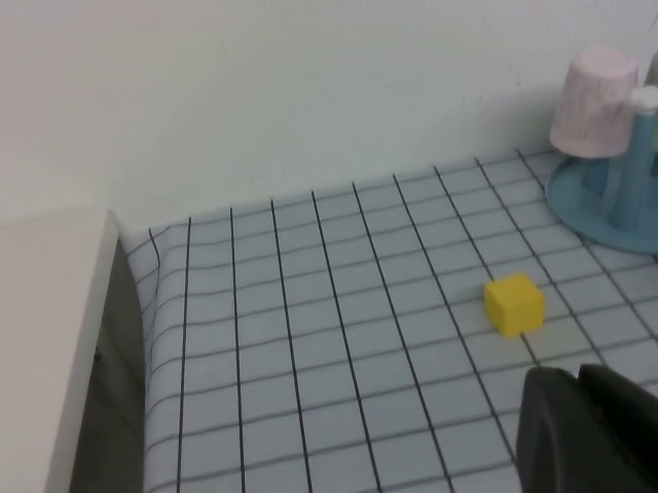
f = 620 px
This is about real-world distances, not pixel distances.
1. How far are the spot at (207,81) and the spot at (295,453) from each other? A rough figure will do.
38 centimeters
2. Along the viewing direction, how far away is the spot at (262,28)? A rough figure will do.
62 centimeters
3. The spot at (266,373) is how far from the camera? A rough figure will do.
54 centimeters
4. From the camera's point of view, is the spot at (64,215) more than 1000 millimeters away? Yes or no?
no
